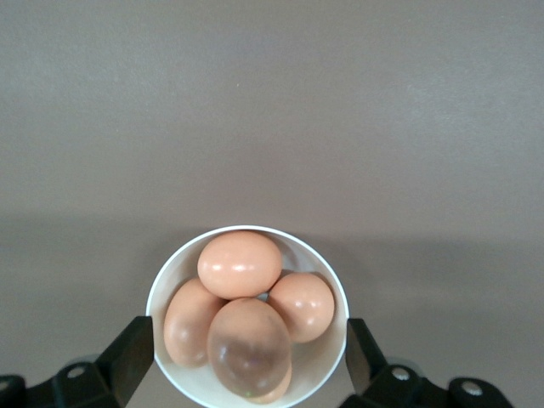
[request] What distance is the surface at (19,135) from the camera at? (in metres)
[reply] ~0.222 m
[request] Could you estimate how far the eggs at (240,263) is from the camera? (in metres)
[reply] ~0.189 m
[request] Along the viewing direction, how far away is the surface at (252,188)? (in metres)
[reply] ~0.227 m
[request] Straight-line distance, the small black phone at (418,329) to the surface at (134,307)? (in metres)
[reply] Not found
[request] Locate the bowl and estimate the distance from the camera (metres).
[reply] (326,360), 0.202 m
